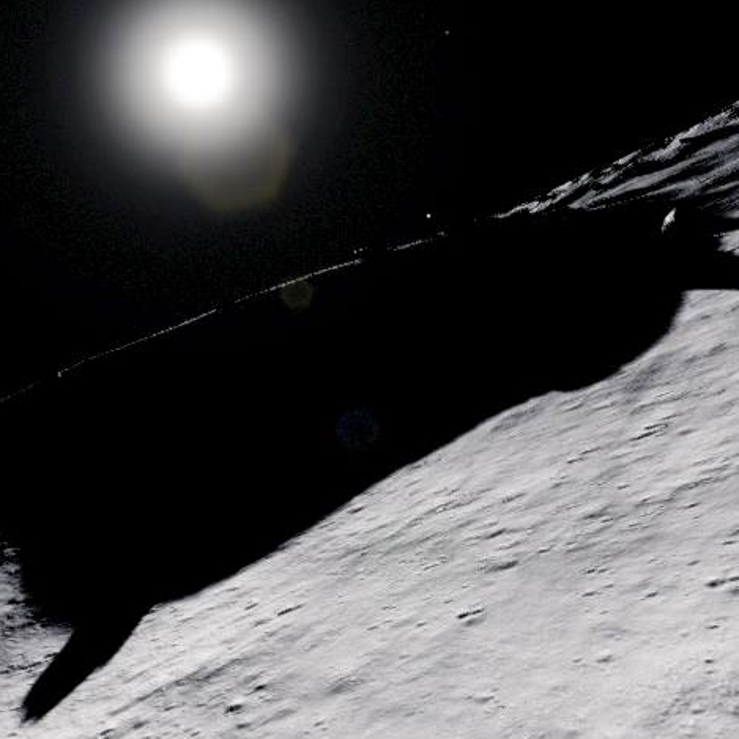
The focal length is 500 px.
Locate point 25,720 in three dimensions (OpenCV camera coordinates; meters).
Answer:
(-15.61, 15.90, 21.94)

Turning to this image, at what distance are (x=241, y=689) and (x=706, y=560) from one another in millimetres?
14712

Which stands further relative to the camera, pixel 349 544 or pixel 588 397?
pixel 588 397

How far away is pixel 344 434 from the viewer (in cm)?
4941

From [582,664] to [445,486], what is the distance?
53.1 feet

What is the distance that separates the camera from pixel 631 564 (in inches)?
603

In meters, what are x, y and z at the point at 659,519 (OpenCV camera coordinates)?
(9.05, 4.73, 17.14)

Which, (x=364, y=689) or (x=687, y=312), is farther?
(x=687, y=312)

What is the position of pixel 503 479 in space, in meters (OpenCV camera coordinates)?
(6.41, 5.42, 25.77)

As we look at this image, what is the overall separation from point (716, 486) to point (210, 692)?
18710 millimetres

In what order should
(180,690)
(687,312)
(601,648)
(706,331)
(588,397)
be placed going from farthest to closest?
(687,312) > (706,331) > (588,397) > (180,690) > (601,648)

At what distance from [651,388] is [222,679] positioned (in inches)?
1037

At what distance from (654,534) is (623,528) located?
3.63ft

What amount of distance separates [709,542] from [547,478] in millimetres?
8940

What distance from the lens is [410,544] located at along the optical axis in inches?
907

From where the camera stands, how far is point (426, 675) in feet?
45.9

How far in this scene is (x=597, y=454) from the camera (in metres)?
24.2

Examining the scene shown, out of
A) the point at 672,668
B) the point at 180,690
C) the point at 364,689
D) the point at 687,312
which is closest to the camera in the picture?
the point at 672,668

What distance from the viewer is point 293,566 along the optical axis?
27473 millimetres

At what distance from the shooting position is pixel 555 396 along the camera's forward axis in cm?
3578

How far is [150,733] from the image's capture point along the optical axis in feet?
56.0

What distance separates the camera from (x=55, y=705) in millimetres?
22550
